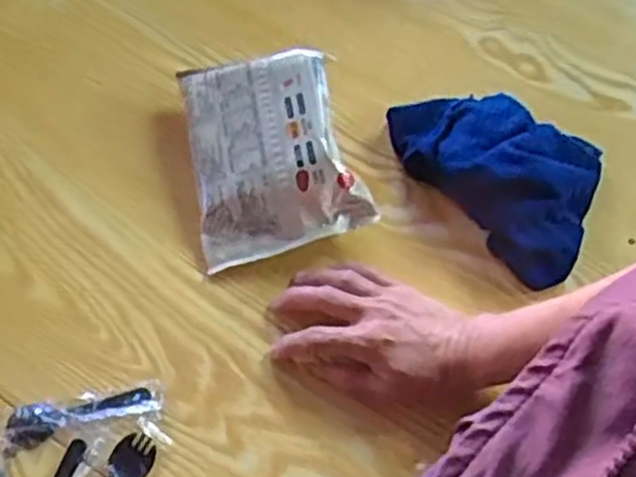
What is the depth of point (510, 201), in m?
0.662
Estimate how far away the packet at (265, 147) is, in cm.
69.0
